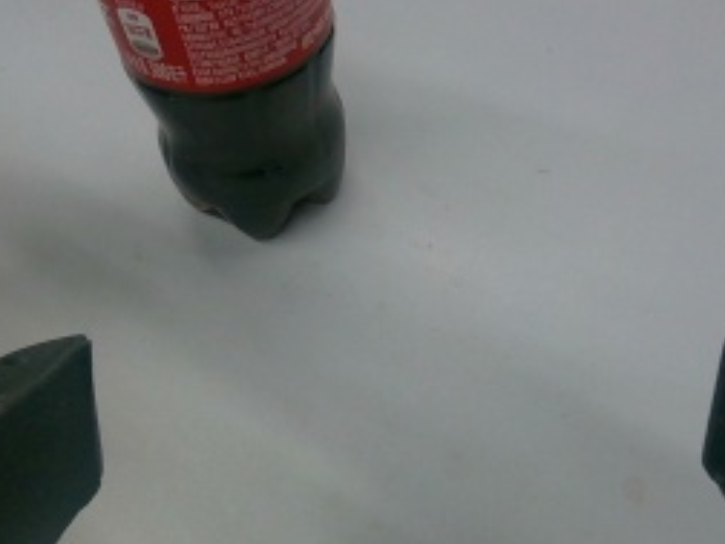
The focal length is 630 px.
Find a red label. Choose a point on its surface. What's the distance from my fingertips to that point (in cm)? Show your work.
Where the fingertips would meet: at (390, 352), depth ≈ 11.2 cm
Red label: at (217, 30), depth ≈ 14.9 cm
Forward = object depth − fingertip depth = 14.9 − 11.2 = 3.7 cm
Right of the fingertips ≈ -3.9 cm
Down from the fingertips ≈ -7.5 cm
Total distance = √(forward² + right² + down²) = √(3.7² + (-3.9)² + (-7.5)²) = 9.2 cm
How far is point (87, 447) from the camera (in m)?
0.081
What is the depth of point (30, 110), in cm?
27.7
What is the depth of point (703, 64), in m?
0.257
